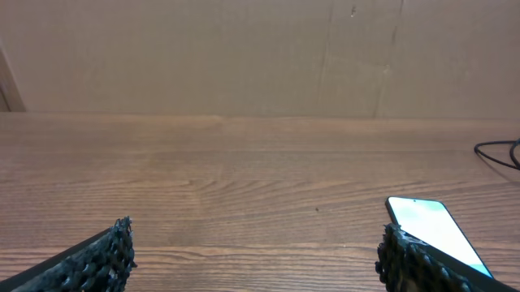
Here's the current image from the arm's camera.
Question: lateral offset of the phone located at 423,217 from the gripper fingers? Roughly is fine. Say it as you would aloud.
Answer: Eight inches right

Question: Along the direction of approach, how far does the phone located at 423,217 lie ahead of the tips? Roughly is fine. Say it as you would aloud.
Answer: Seven inches

